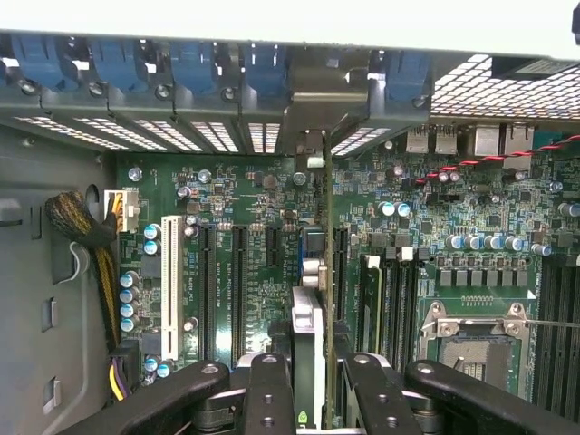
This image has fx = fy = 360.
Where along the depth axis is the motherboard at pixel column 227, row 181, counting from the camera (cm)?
The range from the camera to the motherboard at pixel column 227, row 181 is 22.1cm.
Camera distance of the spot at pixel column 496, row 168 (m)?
The depth of the spot at pixel column 496, row 168 is 0.209m.
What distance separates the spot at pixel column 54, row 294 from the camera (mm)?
In this image, the depth of the spot at pixel column 54, row 294 is roughly 167mm.
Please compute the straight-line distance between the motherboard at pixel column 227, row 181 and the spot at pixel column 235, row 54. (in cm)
The real-world distance between the motherboard at pixel column 227, row 181 and the spot at pixel column 235, row 54 is approximately 11.7cm.
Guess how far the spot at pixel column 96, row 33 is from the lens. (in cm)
The spot at pixel column 96, row 33 lies at roughly 7.0cm from the camera.
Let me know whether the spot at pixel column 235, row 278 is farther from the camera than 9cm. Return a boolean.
true
